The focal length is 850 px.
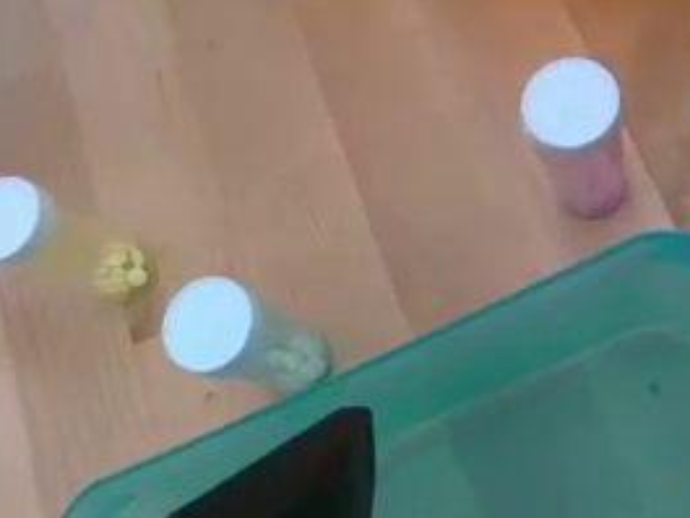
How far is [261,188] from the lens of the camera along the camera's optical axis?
319 mm

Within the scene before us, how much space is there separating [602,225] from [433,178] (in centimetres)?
6.2

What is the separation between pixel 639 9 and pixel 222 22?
0.161 m

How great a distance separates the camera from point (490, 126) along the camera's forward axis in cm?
29.4

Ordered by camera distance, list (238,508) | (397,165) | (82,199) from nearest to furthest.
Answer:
(238,508)
(397,165)
(82,199)

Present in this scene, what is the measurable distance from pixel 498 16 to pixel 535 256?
3.66 inches

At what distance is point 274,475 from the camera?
85mm

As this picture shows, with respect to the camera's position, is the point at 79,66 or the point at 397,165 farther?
the point at 79,66

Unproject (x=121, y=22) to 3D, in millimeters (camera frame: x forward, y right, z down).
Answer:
(366, -87, -95)

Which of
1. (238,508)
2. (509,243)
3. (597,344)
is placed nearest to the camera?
(238,508)

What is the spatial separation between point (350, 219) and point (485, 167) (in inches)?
2.00

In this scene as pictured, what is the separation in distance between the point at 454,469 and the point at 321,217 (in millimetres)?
101

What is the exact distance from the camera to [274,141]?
323mm

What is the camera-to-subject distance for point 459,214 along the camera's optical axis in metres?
0.288

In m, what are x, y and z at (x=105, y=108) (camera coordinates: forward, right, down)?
(0.355, -0.090, -0.058)

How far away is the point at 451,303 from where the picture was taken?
27.9 centimetres

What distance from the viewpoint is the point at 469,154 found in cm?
29.3

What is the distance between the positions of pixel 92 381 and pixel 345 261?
100 millimetres

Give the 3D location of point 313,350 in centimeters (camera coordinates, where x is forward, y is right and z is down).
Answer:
(27.8, -0.9, 2.9)

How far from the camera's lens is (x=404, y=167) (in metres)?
0.301

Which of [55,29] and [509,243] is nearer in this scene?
[509,243]

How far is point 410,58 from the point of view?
314 mm
